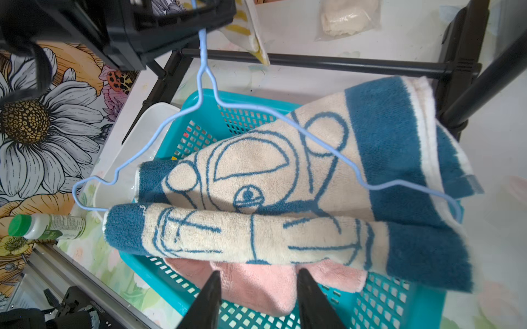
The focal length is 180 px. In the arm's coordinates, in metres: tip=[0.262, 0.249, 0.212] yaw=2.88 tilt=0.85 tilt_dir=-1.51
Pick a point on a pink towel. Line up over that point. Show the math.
Pink towel: pixel (260, 287)
Where the gripper would land: (290, 260)
Error right in the image ~ -0.052 m
Error up in the image ~ -0.038 m
Image right, in the arm's axes = (cos(yaw), sin(yaw)) = (cos(2.88), sin(2.88)) = (-0.966, 0.259)
Image up, in the arm's axes = (-sin(yaw), cos(yaw)) = (-0.259, -0.966)
Move = error right * image right + error up * image up = -0.052 * (-0.966, 0.259) + (-0.038) * (-0.259, -0.966) = (0.060, 0.023) m
Target = tip + move = (0.262, 0.249) + (0.060, 0.023) = (0.322, 0.272) m
Length of the move = sqrt(0.060**2 + 0.023**2) = 0.064 m
Lined up before the move (within 0.02 m)? 0.064 >= 0.02, so no
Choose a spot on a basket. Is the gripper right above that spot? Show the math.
Basket: pixel (394, 304)
Where the gripper would land: (290, 260)
Error right in the image ~ 0.086 m
Error up in the image ~ -0.034 m
Image right, in the arm's axes = (cos(yaw), sin(yaw)) = (cos(2.88), sin(2.88)) = (-0.966, 0.259)
Image up, in the arm's axes = (-sin(yaw), cos(yaw)) = (-0.259, -0.966)
Move = error right * image right + error up * image up = 0.086 * (-0.966, 0.259) + (-0.034) * (-0.259, -0.966) = (-0.074, 0.055) m
Target = tip + move = (0.262, 0.249) + (-0.074, 0.055) = (0.188, 0.304) m
Length of the move = sqrt((-0.074)**2 + 0.055**2) = 0.092 m
Lined up (within 0.02 m)? 0.092 >= 0.02, so no
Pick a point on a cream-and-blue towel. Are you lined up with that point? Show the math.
Cream-and-blue towel: pixel (260, 200)
Where the gripper would land: (290, 260)
Error right in the image ~ -0.033 m
Error up in the image ~ 0.055 m
Image right, in the arm's axes = (cos(yaw), sin(yaw)) = (cos(2.88), sin(2.88)) = (-0.966, 0.259)
Image up, in the arm's axes = (-sin(yaw), cos(yaw)) = (-0.259, -0.966)
Move = error right * image right + error up * image up = -0.033 * (-0.966, 0.259) + 0.055 * (-0.259, -0.966) = (0.018, -0.062) m
Target = tip + move = (0.262, 0.249) + (0.018, -0.062) = (0.280, 0.187) m
Length of the move = sqrt(0.018**2 + (-0.062)**2) = 0.065 m
Lined up (within 0.02 m)? 0.065 >= 0.02, so no
